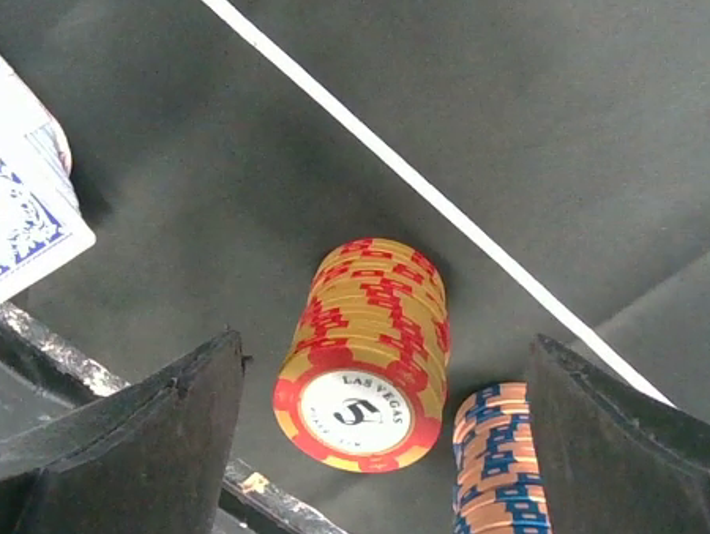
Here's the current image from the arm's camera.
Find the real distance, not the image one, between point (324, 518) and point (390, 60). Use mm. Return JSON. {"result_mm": 180}
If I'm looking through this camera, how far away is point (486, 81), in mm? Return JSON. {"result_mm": 149}
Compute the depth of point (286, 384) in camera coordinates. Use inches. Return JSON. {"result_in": 5.7}
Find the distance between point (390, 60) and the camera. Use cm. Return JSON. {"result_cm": 15.1}
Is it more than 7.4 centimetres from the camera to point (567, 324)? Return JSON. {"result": true}
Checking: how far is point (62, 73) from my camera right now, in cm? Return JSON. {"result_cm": 16.8}
